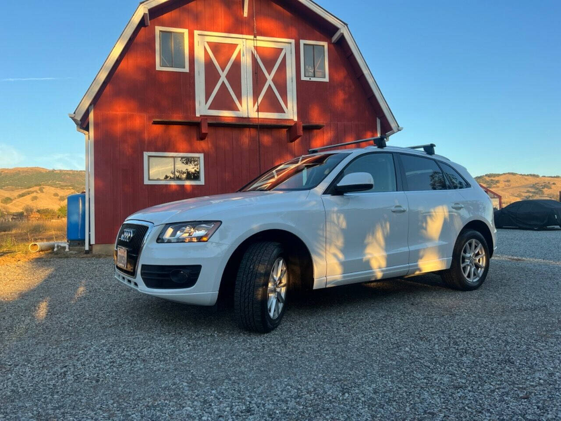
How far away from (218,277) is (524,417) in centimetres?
222

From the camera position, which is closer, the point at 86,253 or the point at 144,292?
the point at 144,292

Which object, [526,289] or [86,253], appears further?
[86,253]

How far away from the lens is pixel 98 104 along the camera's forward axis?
9.81 metres

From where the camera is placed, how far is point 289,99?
11.0 meters

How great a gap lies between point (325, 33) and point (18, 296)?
32.4 feet

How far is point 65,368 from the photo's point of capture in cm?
287

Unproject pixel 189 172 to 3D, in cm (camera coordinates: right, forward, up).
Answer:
(-236, 1045, 99)

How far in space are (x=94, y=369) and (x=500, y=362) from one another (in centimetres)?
285

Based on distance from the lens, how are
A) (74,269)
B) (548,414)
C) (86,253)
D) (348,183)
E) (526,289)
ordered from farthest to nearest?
(86,253)
(74,269)
(526,289)
(348,183)
(548,414)

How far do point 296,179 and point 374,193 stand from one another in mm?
848

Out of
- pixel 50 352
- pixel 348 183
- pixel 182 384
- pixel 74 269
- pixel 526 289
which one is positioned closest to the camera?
pixel 182 384

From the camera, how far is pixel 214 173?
10.6m

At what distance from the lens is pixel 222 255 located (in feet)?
10.8

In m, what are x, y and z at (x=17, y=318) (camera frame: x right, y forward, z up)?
(-2.72, 4.17, -1.12)

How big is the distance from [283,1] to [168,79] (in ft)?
12.6

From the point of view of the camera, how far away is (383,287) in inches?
212

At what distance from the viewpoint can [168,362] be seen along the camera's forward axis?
2.92 m

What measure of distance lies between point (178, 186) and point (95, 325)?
674 centimetres

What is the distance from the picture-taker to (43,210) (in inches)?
1442

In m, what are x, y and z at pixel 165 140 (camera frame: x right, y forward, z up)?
(-2.93, 10.23, 1.76)

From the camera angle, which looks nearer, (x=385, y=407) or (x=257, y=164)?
(x=385, y=407)

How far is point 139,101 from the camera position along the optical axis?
10.0 meters
